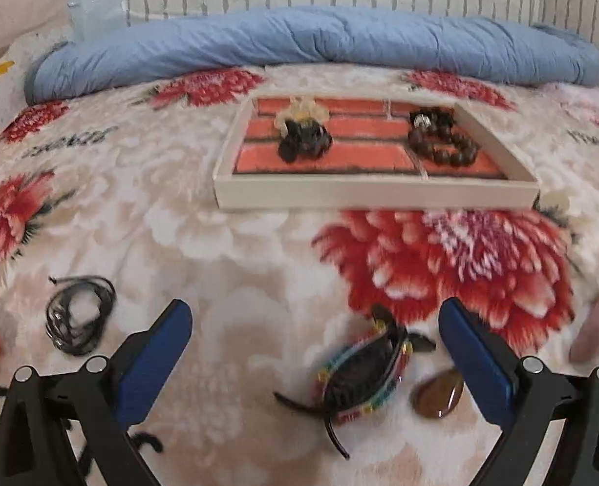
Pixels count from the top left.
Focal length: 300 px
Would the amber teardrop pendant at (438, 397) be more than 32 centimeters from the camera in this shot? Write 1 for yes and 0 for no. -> 0
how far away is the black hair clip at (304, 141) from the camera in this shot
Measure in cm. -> 29.7 centimeters from the camera.
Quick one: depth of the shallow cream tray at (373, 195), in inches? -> Estimated at 9.7 inches.
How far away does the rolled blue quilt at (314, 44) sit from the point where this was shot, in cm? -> I'd say 61.6 centimeters.
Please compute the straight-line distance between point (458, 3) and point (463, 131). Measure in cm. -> About 98.2 centimeters apart.
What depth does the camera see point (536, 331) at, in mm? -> I'd say 164 millimeters.
